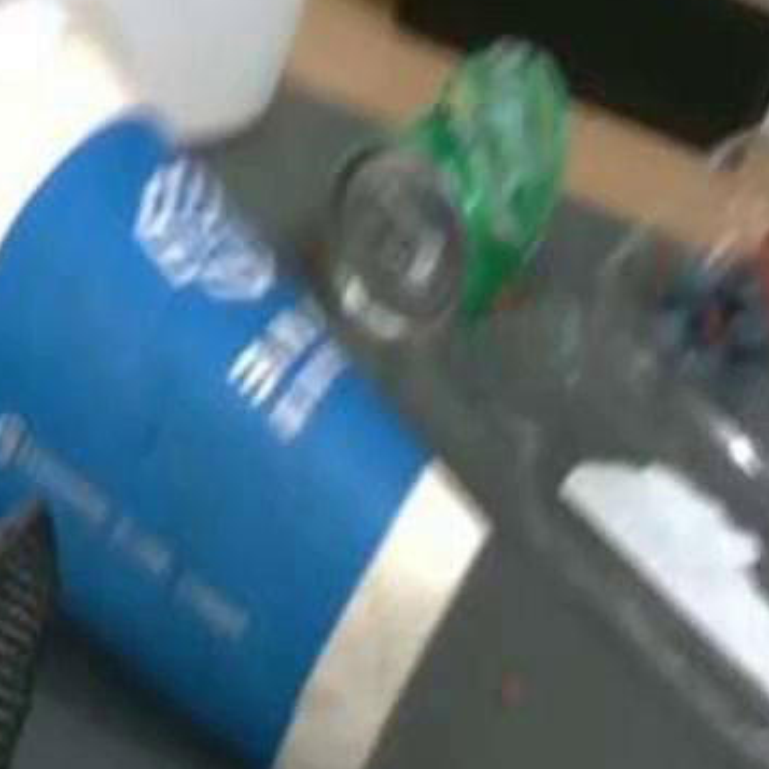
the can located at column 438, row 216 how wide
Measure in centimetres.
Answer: 6.1 cm
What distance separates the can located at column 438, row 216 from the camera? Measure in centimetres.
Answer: 33.6 cm
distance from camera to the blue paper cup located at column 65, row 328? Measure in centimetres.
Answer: 18.8 cm
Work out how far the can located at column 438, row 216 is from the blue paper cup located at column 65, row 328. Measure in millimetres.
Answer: 169 mm
